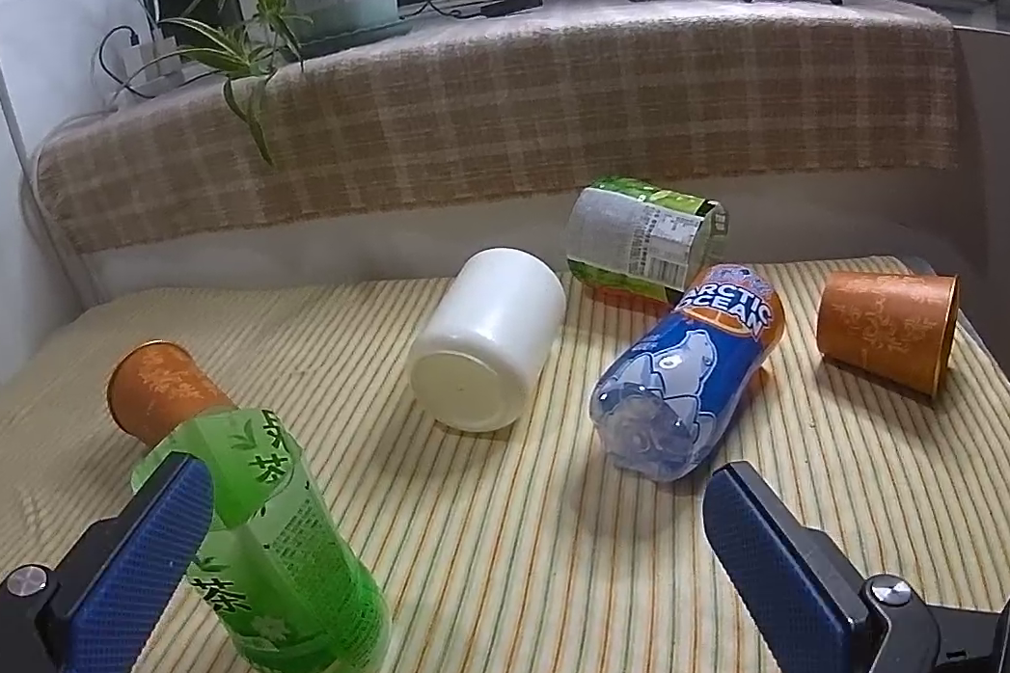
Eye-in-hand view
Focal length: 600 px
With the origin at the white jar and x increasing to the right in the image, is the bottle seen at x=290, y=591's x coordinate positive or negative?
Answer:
Negative
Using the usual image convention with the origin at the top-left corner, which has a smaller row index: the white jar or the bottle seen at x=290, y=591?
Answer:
The white jar
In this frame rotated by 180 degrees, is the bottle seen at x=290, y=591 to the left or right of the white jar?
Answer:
Right
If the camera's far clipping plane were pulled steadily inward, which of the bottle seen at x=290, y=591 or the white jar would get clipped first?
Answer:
The white jar
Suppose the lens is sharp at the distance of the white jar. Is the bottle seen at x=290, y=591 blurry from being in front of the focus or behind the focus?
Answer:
In front of the focus
